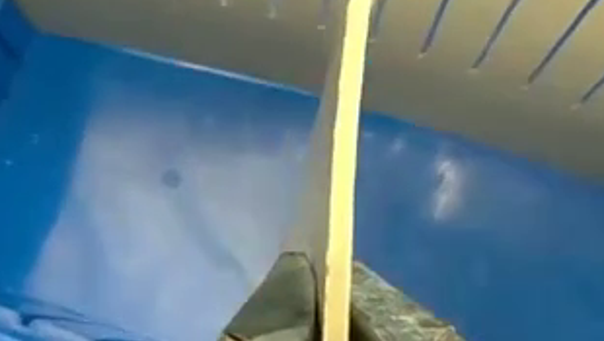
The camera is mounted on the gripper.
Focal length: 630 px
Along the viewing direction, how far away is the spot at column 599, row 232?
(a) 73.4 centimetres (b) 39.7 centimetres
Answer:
b
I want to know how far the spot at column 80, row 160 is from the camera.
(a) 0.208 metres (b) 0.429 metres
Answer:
b
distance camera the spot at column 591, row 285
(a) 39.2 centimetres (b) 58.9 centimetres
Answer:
a
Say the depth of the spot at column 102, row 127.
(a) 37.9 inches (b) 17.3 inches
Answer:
b
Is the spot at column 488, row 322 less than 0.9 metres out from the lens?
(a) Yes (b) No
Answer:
a
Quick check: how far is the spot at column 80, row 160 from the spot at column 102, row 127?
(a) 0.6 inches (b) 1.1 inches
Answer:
b
